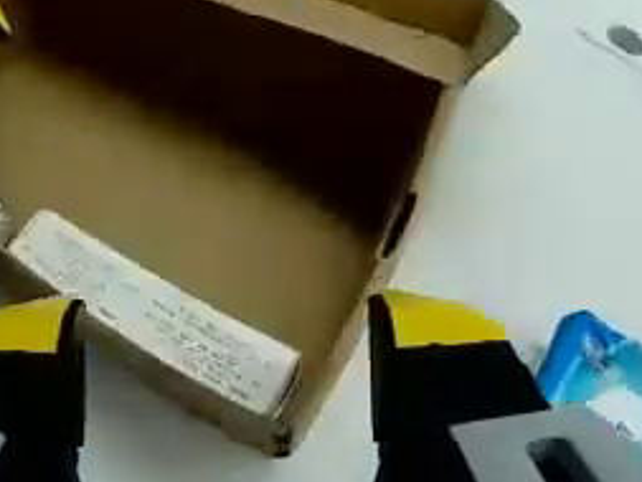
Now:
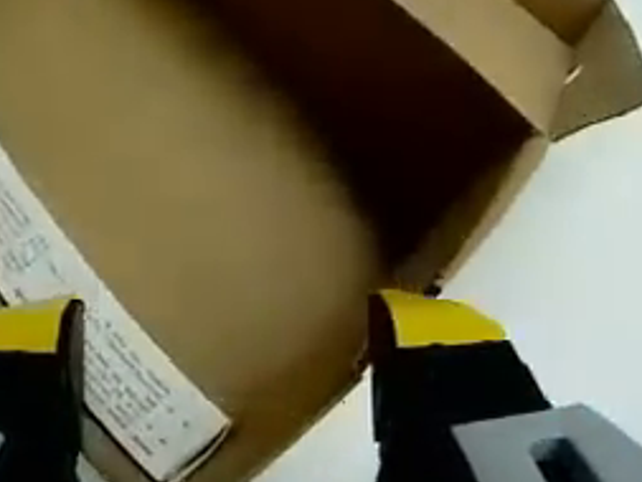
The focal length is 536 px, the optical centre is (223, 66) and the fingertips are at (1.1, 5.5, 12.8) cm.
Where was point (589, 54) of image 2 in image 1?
[481, 41]
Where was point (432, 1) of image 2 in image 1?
[349, 32]
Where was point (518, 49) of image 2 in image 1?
[421, 48]
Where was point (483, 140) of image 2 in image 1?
[410, 113]
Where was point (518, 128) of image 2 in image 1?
[431, 90]
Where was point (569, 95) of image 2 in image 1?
[470, 65]
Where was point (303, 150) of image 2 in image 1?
[278, 188]
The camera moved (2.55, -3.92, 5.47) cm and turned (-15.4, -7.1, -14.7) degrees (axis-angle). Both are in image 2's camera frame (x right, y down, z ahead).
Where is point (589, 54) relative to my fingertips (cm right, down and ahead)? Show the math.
In image 1: (481, 41)
Lens distortion: too large to triangulate
Depth: about 20.2 cm
Right of the camera: about 16.7 cm
Down from the camera: about -0.6 cm
From the fingertips = (right, down, depth) - fingertips = (16.7, -0.6, 20.2) - (1.1, 5.5, 12.8) = (15.6, -6.1, 7.4) cm
Between the fingers? no
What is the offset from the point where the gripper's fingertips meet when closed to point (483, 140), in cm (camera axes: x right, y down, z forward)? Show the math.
In image 1: (410, 113)
Lens distortion: significant, but it mostly cancels in the depth
Corrected for the turn = (410, 113) rotated by (15.4, 7.1, 14.7) degrees = (488, 26)
Shift in y = 26 - 140 = -114 px
Pixels from centre = 26 - 66 = -40 px
Depth = (focal length * move down - pixels from centre * move ahead) / shift = (536 * (-3.92) - (-40) * 5.47) / (-114) = (-2101.12 - (-218.8)) / (-114) = -1882.32 / (-114) = 16.5 cm
Right of the camera: about 8.8 cm
Down from the camera: about 2.5 cm
From the fingertips = (right, down, depth) - fingertips = (8.8, 2.5, 16.5) - (1.1, 5.5, 12.8) = (7.7, -3.0, 3.7) cm
Between the fingers? no
